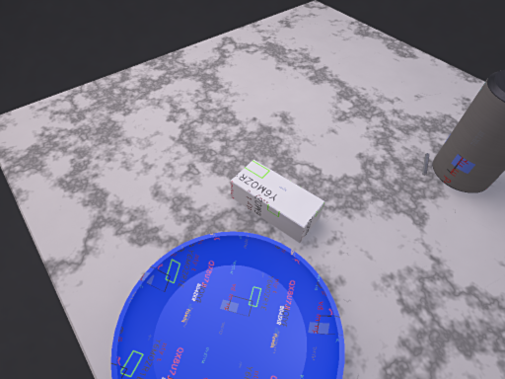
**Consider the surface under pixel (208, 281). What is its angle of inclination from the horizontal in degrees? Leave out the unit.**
0

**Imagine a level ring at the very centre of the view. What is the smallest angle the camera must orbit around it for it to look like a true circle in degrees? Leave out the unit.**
38

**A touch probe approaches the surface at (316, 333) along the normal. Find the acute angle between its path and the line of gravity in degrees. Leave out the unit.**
34

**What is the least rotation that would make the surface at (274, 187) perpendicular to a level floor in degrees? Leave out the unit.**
90

